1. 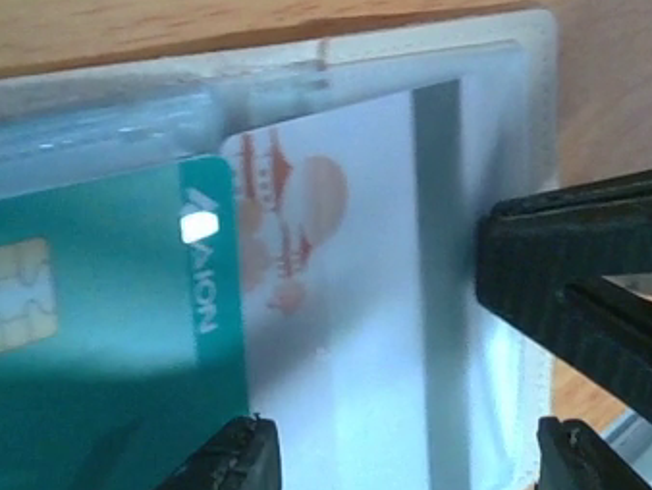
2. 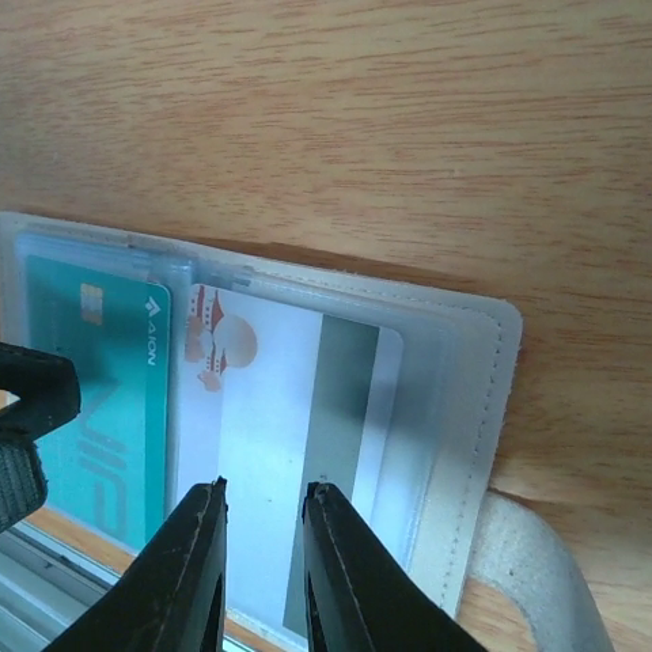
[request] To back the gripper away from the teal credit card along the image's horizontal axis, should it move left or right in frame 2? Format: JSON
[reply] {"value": "right"}
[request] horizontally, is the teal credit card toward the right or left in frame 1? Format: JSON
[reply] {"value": "left"}
